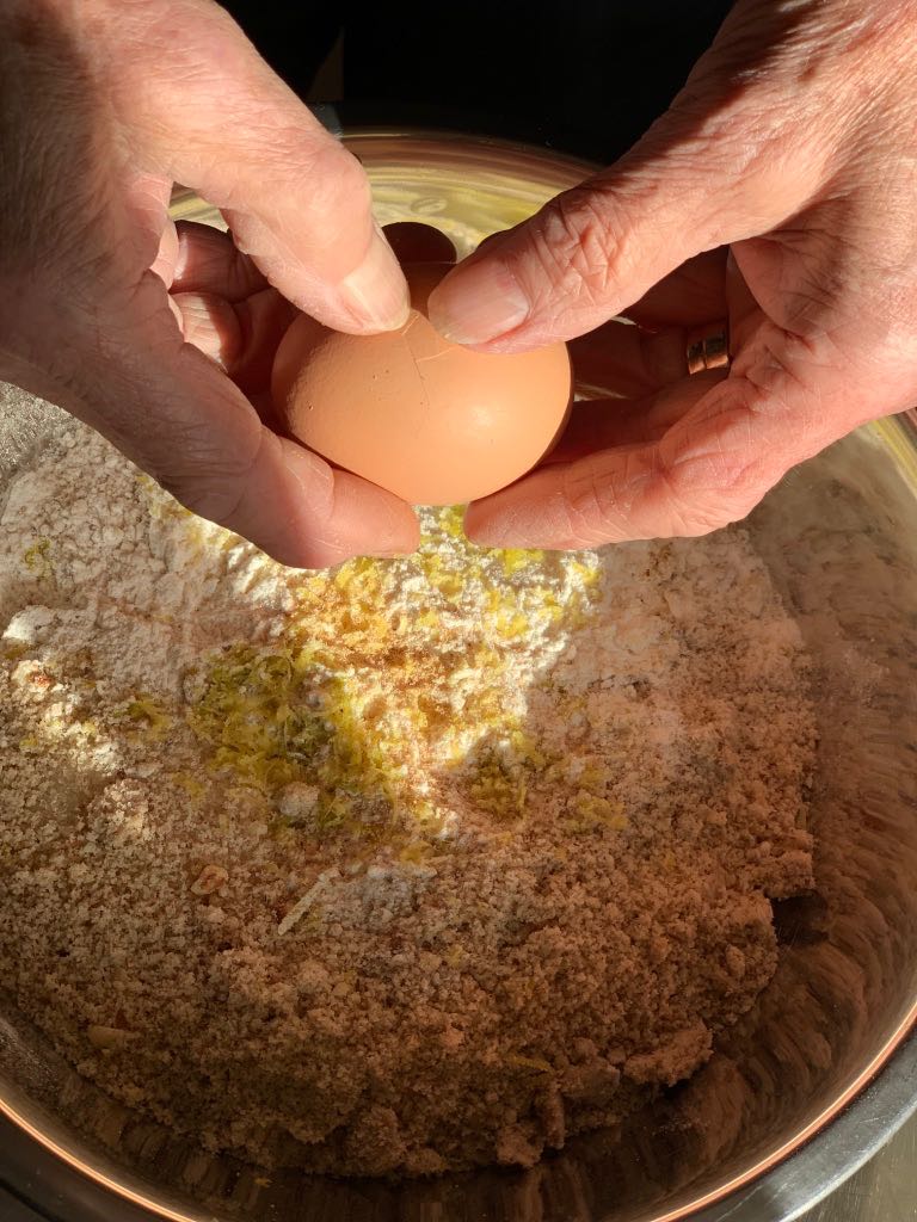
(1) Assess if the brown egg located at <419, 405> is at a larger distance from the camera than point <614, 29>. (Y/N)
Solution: N
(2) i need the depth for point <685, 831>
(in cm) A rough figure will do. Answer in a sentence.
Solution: Point <685, 831> sits 31 centimetres from the camera.
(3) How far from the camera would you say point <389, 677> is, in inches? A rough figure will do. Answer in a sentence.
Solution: From the lens, point <389, 677> is about 12 inches away.
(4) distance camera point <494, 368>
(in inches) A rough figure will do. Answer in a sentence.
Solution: Along the camera's viewing axis, point <494, 368> is 11 inches out.
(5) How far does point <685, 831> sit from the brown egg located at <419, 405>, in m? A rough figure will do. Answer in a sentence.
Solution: The straight-line distance between the brown egg located at <419, 405> and point <685, 831> is 0.11 metres.
